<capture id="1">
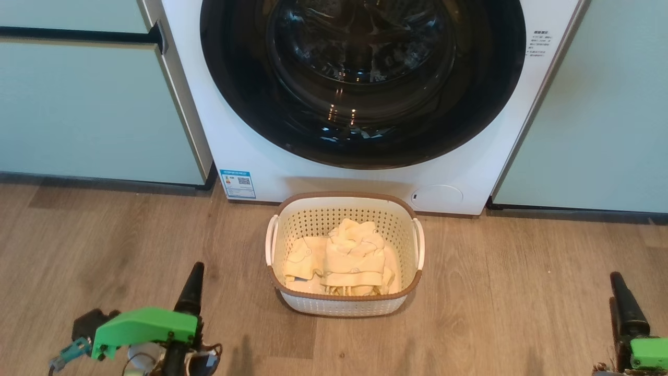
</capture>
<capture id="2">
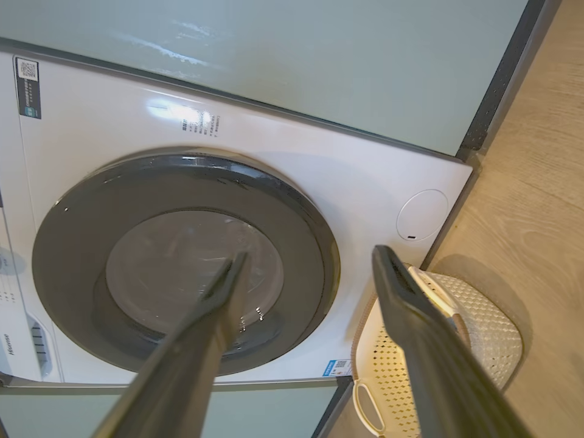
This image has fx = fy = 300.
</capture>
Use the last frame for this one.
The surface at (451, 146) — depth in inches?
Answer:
19.3 inches
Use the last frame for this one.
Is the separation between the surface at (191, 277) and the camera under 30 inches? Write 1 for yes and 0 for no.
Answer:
1
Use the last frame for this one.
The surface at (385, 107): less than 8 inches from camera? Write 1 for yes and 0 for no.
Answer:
0
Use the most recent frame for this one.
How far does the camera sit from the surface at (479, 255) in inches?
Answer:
20.4 inches
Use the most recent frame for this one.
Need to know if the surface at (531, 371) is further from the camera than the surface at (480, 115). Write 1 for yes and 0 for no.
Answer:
0
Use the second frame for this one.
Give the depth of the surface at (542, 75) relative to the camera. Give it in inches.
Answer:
17.7 inches
